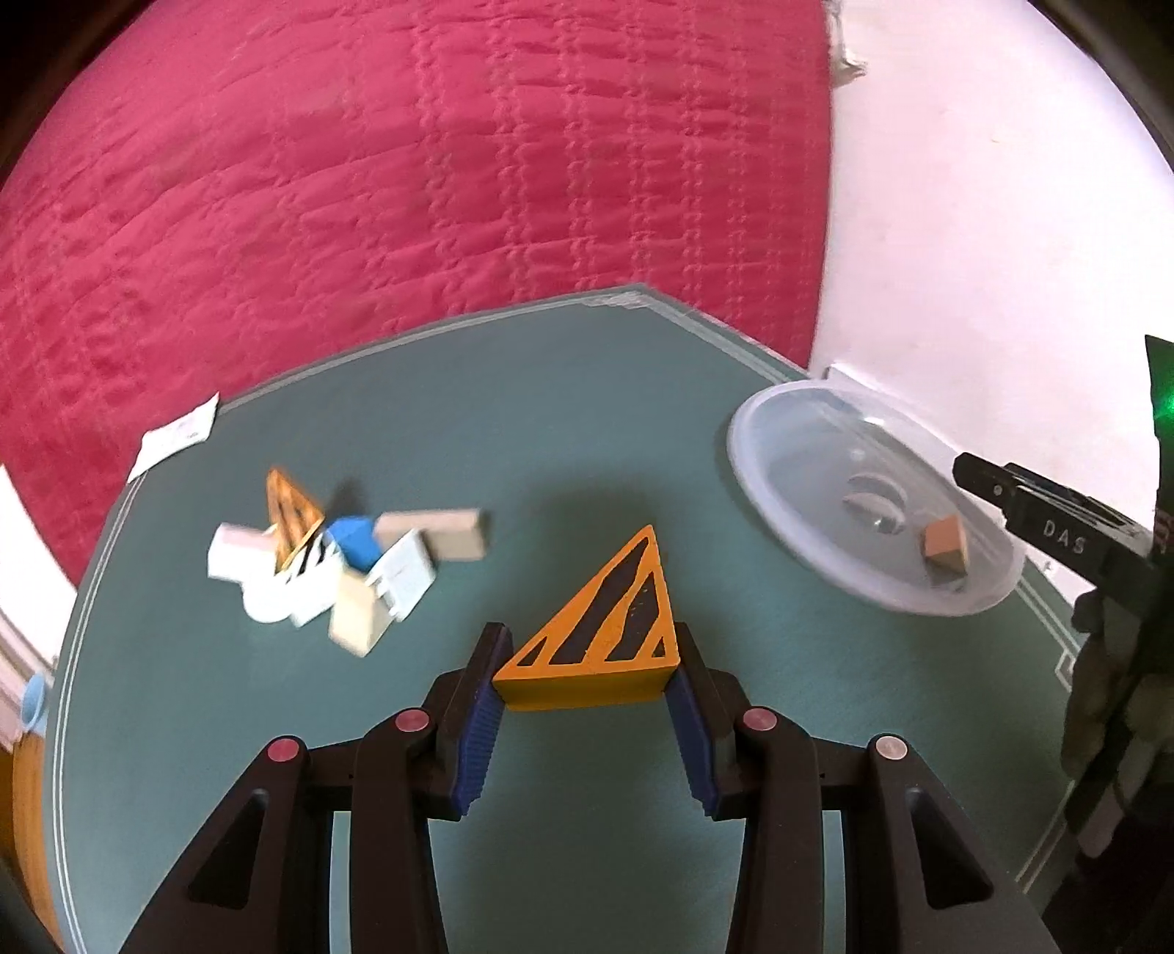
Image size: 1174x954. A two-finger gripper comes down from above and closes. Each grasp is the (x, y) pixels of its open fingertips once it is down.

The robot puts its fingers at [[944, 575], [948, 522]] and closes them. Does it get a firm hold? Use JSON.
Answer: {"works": true}

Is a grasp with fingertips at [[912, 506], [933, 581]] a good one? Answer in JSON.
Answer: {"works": false, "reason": "slips"}

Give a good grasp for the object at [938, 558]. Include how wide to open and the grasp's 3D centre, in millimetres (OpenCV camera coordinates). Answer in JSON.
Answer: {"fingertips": [[935, 515], [952, 583]], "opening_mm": 62, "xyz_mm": [229, 18, 228]}

